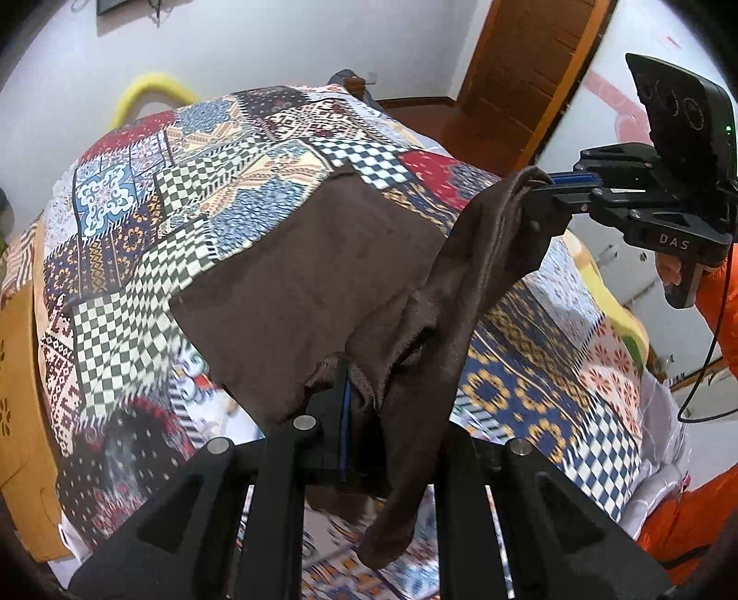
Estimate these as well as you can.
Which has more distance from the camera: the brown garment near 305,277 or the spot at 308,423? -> the brown garment near 305,277
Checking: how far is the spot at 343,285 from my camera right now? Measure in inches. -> 8.9 inches
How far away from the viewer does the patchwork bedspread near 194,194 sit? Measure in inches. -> 13.7 inches
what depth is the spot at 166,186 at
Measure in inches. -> 13.1 inches
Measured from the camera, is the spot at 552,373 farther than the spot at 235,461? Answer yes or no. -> yes
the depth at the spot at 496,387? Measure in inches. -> 8.4 inches
